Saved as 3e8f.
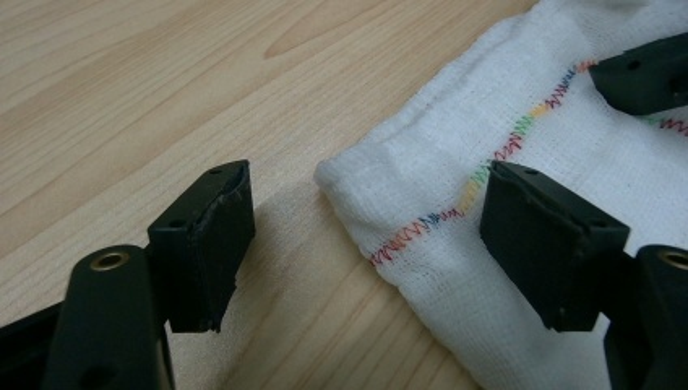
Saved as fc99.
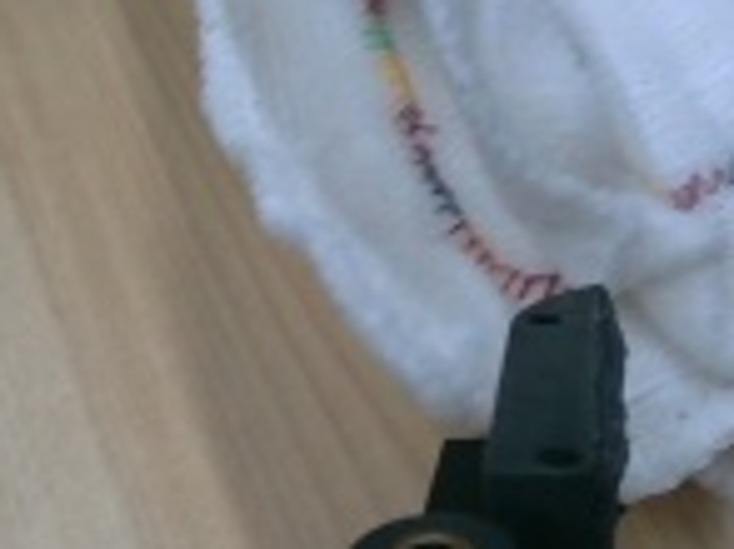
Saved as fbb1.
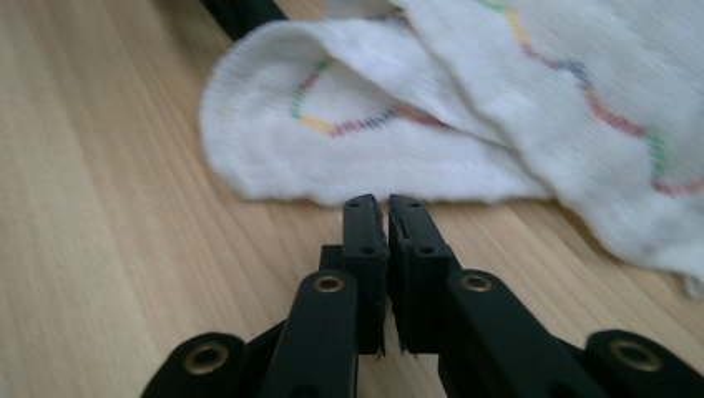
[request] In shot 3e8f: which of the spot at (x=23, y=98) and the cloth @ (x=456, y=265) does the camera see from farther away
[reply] spot at (x=23, y=98)
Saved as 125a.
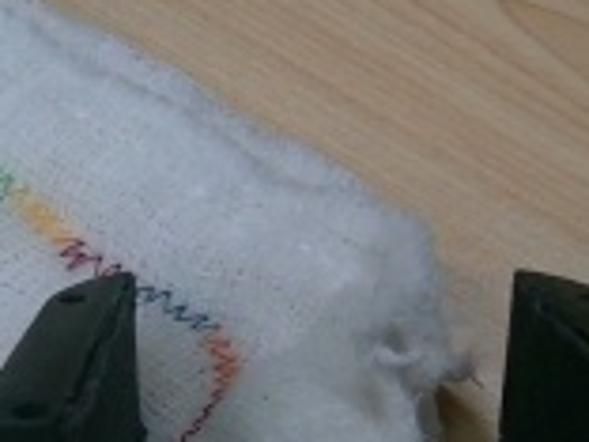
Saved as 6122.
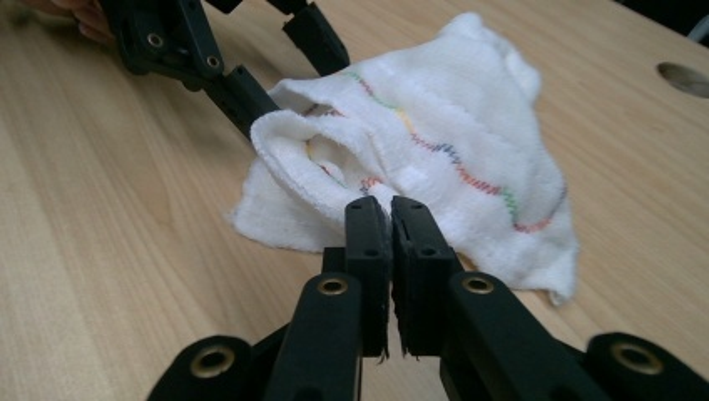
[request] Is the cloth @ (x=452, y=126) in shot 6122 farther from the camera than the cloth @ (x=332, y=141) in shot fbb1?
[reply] yes
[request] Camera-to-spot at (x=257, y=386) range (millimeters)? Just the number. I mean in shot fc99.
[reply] 154
